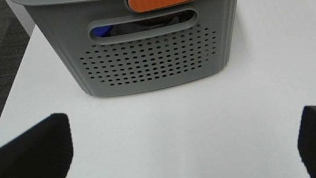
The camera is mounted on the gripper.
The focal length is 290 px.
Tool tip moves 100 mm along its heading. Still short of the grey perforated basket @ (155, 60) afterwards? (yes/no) yes
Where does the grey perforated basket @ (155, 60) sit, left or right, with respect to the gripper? left
